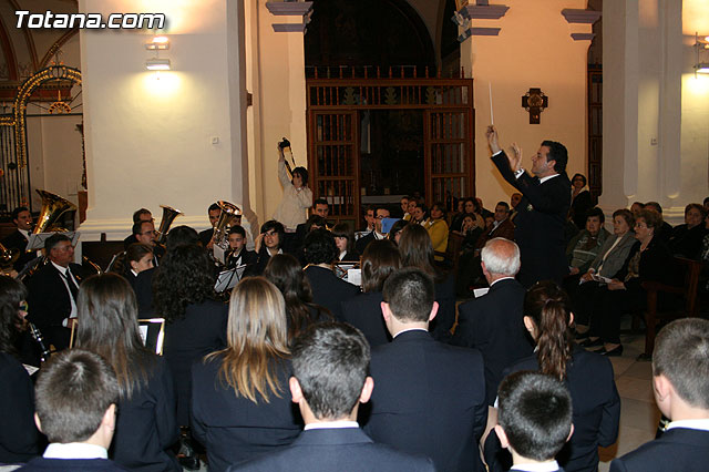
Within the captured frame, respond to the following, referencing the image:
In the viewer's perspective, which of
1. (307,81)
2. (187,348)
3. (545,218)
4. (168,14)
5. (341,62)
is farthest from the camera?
(341,62)

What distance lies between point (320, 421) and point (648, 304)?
5.12 m

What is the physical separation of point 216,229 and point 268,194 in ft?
13.8

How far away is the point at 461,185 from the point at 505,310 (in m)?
8.49

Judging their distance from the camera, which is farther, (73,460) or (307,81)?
(307,81)

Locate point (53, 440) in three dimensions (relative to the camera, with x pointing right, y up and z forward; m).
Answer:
(-0.74, -0.50, 1.66)

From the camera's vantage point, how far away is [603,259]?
657cm

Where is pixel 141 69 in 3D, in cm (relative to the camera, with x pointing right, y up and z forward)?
(-240, 188, 756)

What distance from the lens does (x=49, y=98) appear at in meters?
15.4

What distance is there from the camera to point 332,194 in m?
11.1

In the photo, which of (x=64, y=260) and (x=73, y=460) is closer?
(x=73, y=460)

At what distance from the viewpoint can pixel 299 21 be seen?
36.0 feet

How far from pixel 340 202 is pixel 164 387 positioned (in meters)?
8.60

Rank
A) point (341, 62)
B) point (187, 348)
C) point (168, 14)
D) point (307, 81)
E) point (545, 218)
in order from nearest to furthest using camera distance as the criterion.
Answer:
point (187, 348)
point (545, 218)
point (168, 14)
point (307, 81)
point (341, 62)

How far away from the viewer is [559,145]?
455 cm

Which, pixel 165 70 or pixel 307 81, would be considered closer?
pixel 165 70

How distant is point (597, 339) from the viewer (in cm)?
650

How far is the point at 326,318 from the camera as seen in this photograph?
3455mm

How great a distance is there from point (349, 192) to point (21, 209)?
16.7 feet

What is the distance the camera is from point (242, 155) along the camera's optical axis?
7.87 meters

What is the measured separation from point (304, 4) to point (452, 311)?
7.97 metres

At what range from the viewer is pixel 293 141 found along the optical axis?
1098 centimetres

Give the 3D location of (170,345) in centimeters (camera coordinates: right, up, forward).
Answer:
(-96, -57, 349)
